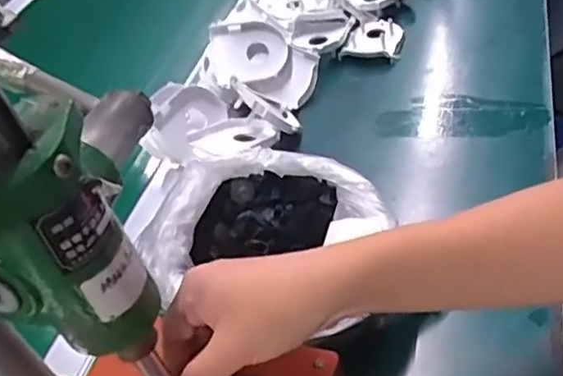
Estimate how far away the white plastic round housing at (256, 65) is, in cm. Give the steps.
Opposite edges: (208, 42), (316, 79)
Physical size ≈ 12.7 cm
Size in the image = √((316 - 208)² + (79 - 42)²) = 114 px
Focal length ≈ 630 px
Distance from the camera = focal length × physical size / size in the image = 630 × 12.7 / 114 = 70.2 cm
